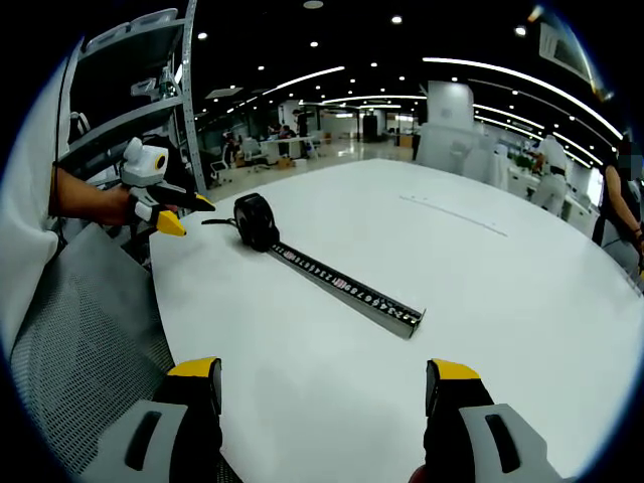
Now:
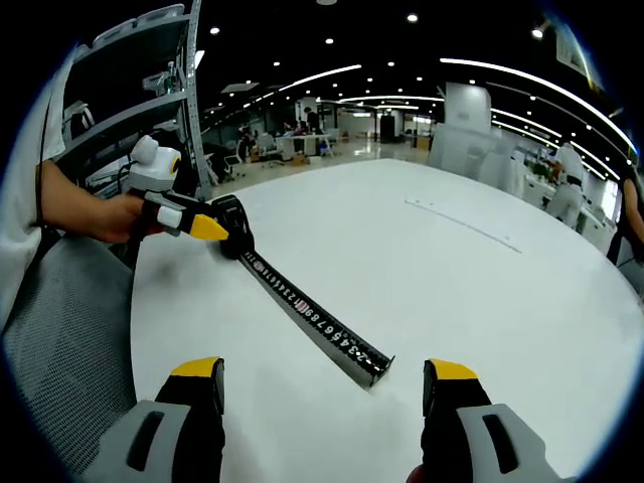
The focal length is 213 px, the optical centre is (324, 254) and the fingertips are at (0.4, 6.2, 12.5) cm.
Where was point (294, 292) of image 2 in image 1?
[330, 273]
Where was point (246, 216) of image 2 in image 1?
[271, 212]
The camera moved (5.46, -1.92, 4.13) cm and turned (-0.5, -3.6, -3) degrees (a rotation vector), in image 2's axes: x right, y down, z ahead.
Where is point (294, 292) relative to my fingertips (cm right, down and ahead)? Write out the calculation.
In image 1: (330, 273)
Lens distortion: small
Without the rotation = (330, 273) rotated by (0.5, 3.6, 3) degrees = (342, 272)
Parallax in x = 342 - 294 = 48 px
Pixels from centre = 342 - 324 = 18 px
Depth = (focal length * move right - pixels from centre * move ahead) / parallax = (213 * 5.46 - 18 * 4.13) / 48 = (1162.98 - 74.34) / 48 = 1088.64 / 48 = 22.7 cm
Right of the camera = (x - centre x) * depth / focal length = (294 - 324) * 22.7 / 213 = -3.2 cm
Down from the camera = (y - centre y) * depth / focal length = (292 - 254) * 22.7 / 213 = 4.0 cm
From the fingertips = (right, down, depth) - fingertips = (-3.2, 4.0, 22.7) - (0.4, 6.2, 12.5) = (-3.6, -2.2, 10.2) cm
Between the fingers? no
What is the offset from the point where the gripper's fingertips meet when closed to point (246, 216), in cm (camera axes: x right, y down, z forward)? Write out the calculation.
In image 1: (271, 212)
Lens distortion: too large to triangulate
Estimated depth ~ 30.8 cm
Right of the camera ~ -12.1 cm
Down from the camera ~ -5.8 cm
From the fingertips = (right, down, depth) - fingertips = (-12.1, -5.8, 30.8) - (0.4, 6.2, 12.5) = (-12.5, -12.0, 18.3) cm
Between the fingers? no
